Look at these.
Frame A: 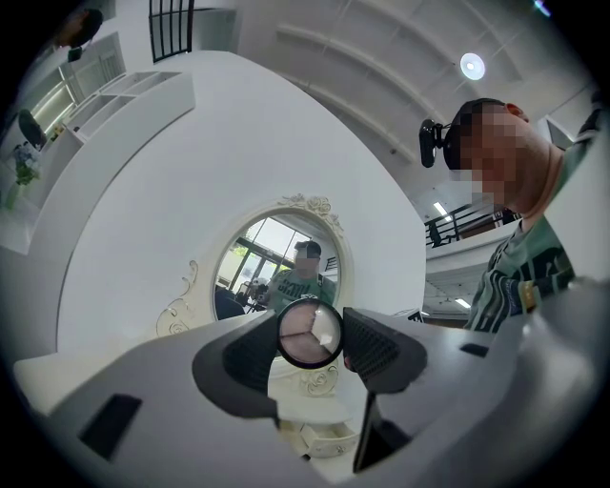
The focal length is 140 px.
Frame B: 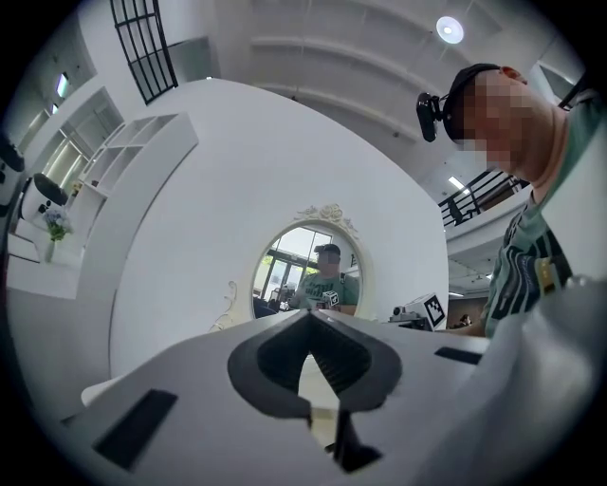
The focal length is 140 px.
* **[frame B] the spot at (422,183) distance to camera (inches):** 140.9
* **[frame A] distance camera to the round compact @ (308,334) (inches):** 3.2
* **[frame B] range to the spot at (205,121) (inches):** 32.6
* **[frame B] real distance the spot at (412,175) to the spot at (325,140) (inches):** 175.9
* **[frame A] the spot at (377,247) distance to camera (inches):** 27.5
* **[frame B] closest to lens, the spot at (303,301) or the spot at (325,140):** spot at (303,301)
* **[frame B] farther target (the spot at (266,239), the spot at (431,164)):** spot at (431,164)
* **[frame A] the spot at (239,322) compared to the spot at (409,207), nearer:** spot at (239,322)
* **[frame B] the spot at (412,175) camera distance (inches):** 144.8
